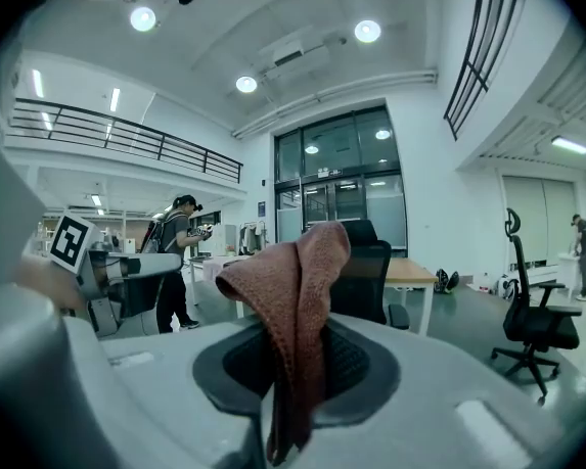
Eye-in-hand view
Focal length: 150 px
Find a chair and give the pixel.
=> (366, 269)
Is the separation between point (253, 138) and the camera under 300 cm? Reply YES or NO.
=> NO
